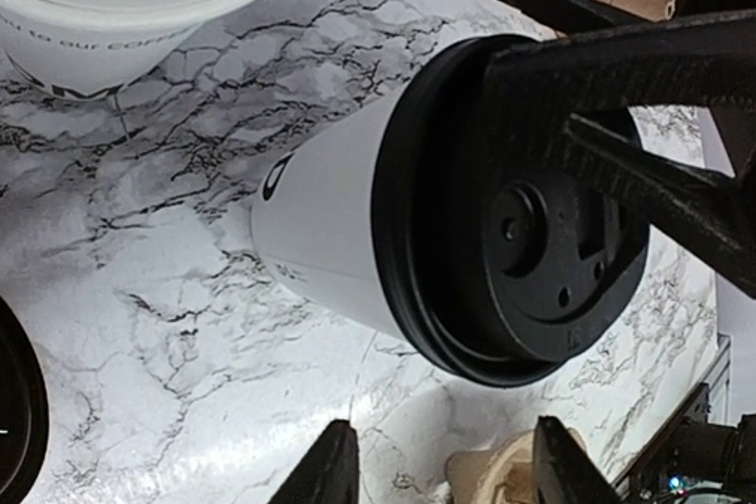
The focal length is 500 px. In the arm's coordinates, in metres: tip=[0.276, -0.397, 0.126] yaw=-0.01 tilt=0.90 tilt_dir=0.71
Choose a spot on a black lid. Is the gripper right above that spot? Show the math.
Black lid: pixel (509, 264)
Going straight down, the gripper lands at: (238, 345)
Gap right in the image ≈ 0.015 m
Gap up in the image ≈ 0.036 m
Image right, in the arm's axes = (cos(yaw), sin(yaw)) = (cos(-0.01), sin(-0.01)) = (1.000, -0.010)
Image up, in the arm's axes = (-sin(yaw), cos(yaw)) = (0.010, 1.000)
Move = gap right · image right + gap up · image up = 0.015 · (1.000, -0.010) + 0.036 · (0.010, 1.000) = (0.015, 0.036) m
New position = tip + move = (0.276, -0.397) + (0.015, 0.036) = (0.291, -0.361) m
Length of the move = √(0.015² + 0.036²) = 0.039 m
Lined up (within 0.02 m)? 0.039 ≥ 0.02, so no
